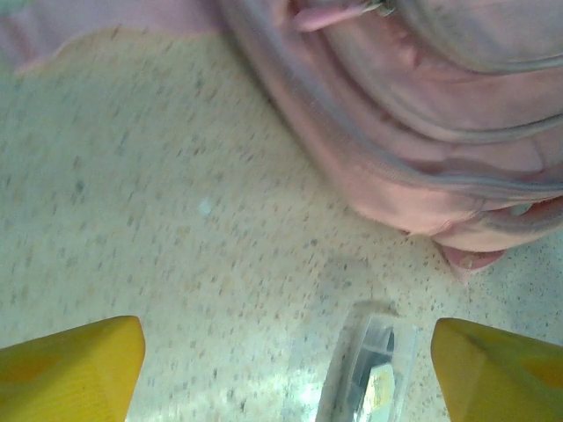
Is the spot at pixel [412, 333] in front of the spot at pixel [165, 195], as seen from the camera? Write 1 for yes and 0 for no.

0

If you measured straight from the spot at pixel [120, 267] to the spot at pixel [512, 68] with a ruler, what would you get, in cm? Tell me briefly.

Best guess: 22.4 cm.

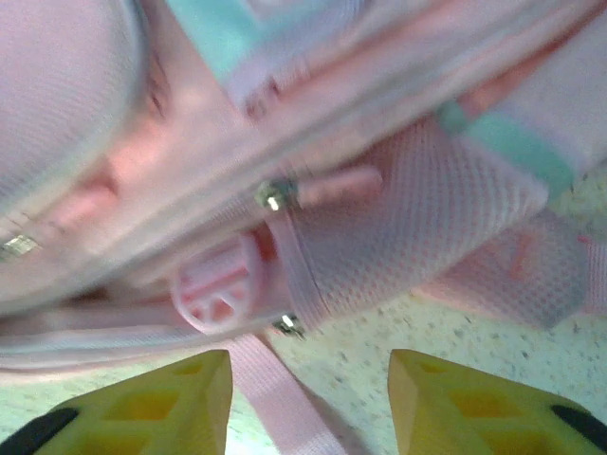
Is the spot at pixel [441, 342] in front of the spot at pixel [487, 82], as seen from the camera? Write 1 for yes and 0 for no.

0

If you measured straight from the spot at pixel [72, 196] to the spot at pixel [487, 82] with a ruler, what would you get, in cm? Tell me briefly.

Best guess: 14.7 cm.

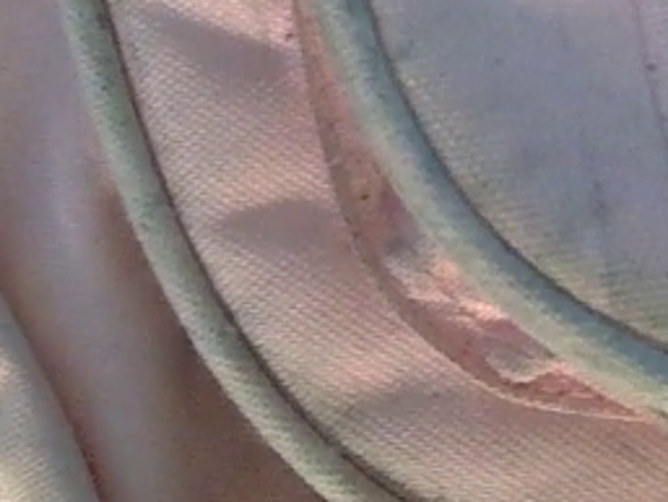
If you measured straight from the spot at pixel [250, 266] to the spot at pixel [172, 126] with a ruler, what would you get, in cm? Tell me briefly.

Best guess: 1.8 cm.

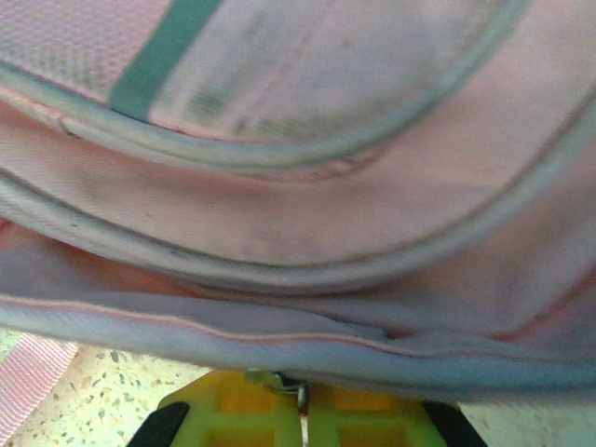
If you measured straight from the spot at pixel [533, 410] to the spot at pixel [451, 388] with a ruler, what would you get, in cm? Tell me briefly.

Best guess: 8.4 cm.

